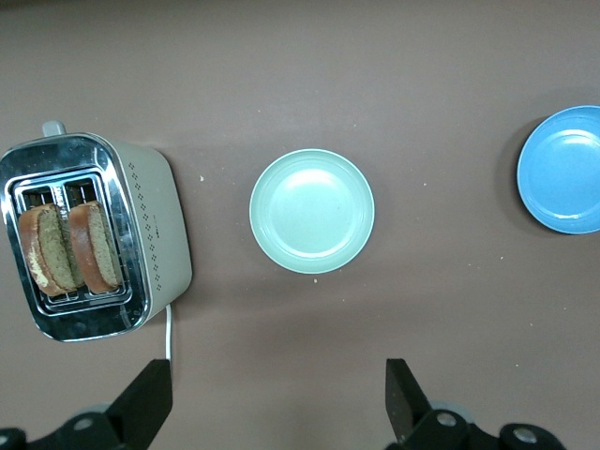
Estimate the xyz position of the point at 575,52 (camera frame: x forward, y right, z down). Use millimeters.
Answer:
(563, 425, -276)

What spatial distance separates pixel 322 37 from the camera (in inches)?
22.39

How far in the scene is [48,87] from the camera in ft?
1.923

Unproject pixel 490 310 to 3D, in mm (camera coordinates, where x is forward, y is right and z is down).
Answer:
(610, 317, 138)

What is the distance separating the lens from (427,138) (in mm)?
582

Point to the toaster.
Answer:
[155, 220]

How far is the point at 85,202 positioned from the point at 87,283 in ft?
0.369

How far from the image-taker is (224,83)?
580 millimetres

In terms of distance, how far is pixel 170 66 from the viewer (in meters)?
0.578

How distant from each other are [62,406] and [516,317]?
31.98 inches

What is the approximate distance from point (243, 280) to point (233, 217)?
107 millimetres

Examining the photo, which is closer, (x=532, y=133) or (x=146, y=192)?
(x=146, y=192)

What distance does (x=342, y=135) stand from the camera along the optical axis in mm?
584

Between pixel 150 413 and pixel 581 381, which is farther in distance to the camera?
pixel 581 381

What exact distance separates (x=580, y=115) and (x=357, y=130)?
0.347m

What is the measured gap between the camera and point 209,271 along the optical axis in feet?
2.013

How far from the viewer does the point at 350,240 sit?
588 mm

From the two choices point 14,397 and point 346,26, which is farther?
point 14,397
